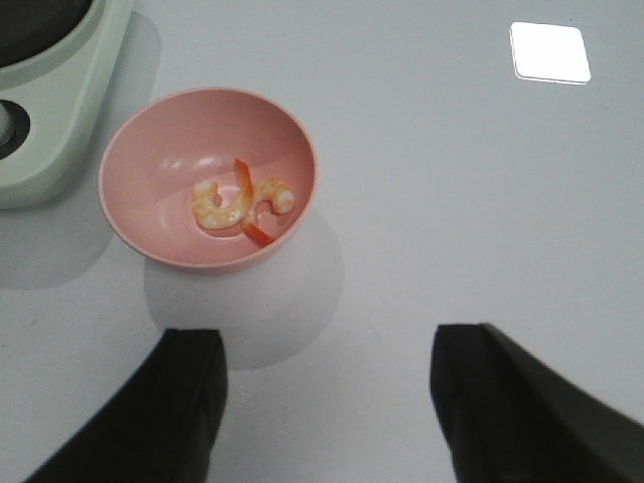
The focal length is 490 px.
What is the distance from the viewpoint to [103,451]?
0.247 ft

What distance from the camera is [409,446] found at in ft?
0.985

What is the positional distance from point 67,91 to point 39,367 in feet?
0.588

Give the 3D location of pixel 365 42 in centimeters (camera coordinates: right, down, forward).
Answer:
(4.3, -17.1, 45.5)

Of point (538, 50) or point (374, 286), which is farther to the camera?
point (538, 50)

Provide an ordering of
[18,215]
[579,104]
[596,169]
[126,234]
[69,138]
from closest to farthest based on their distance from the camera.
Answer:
[126,234]
[69,138]
[18,215]
[596,169]
[579,104]

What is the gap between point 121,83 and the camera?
0.415 m

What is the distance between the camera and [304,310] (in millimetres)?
335

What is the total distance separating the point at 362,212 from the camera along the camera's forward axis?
1.219 ft

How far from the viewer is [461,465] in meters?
0.099

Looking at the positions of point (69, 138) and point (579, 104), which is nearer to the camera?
point (69, 138)

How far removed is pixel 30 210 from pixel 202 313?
14.8 centimetres

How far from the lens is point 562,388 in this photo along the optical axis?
0.290ft

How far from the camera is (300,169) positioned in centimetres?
33.6

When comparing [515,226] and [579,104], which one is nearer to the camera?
[515,226]

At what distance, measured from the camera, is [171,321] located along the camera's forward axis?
1.071 ft

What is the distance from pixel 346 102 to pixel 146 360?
0.356m

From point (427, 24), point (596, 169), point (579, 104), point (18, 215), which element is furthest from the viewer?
point (427, 24)

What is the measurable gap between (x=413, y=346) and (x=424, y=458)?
0.218 feet

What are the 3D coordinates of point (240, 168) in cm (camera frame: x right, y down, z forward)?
(-5.7, -4.4, 35.9)

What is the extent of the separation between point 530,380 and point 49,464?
8.0 centimetres

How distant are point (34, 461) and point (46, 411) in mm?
27

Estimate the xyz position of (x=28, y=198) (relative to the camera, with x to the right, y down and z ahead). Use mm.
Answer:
(-184, -20, 318)
